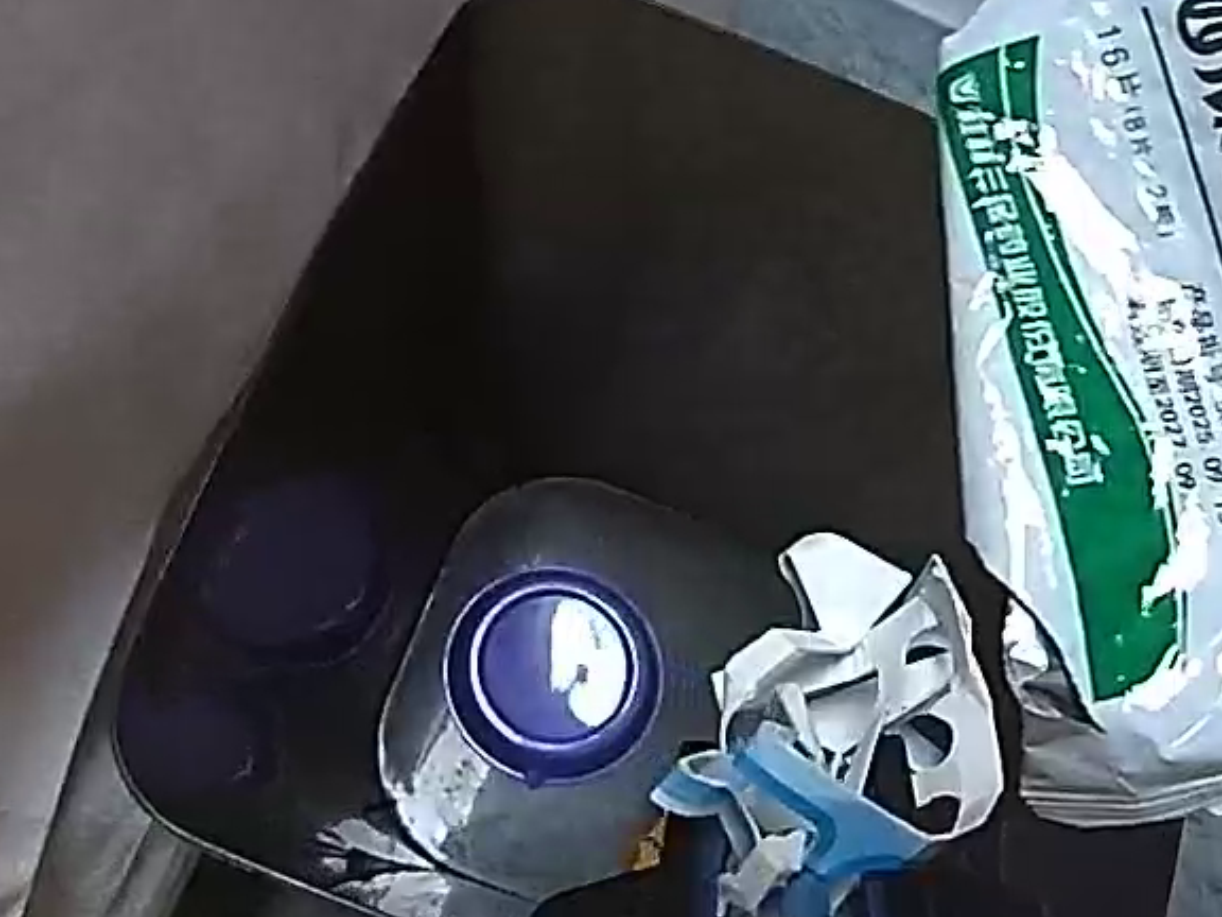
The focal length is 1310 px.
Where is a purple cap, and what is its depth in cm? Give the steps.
Location: (550, 652)
Endpoints: (553, 567), (553, 780)
Size in the image = 780 - 567 = 213 px
True size ≈ 7.2 cm
Distance from the camera = focal length × true size / size in the image = 1310 × 7.2 / 213 = 44.3 cm
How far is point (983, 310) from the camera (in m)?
0.14
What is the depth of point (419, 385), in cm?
36.1
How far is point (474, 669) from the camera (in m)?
0.42
